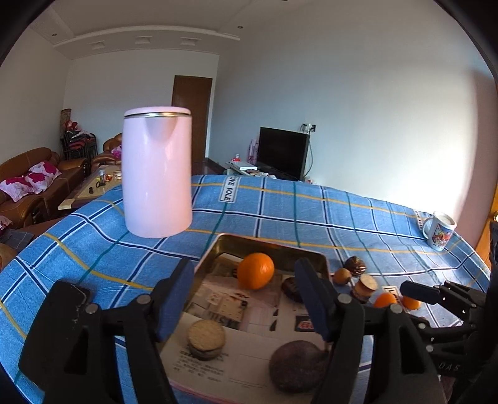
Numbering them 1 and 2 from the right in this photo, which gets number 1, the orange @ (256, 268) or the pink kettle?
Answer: the orange
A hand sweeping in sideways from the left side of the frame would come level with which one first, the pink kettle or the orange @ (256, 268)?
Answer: the pink kettle
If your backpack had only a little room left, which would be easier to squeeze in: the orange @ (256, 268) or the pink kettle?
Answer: the orange
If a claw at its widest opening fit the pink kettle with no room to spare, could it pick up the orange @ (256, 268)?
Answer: yes
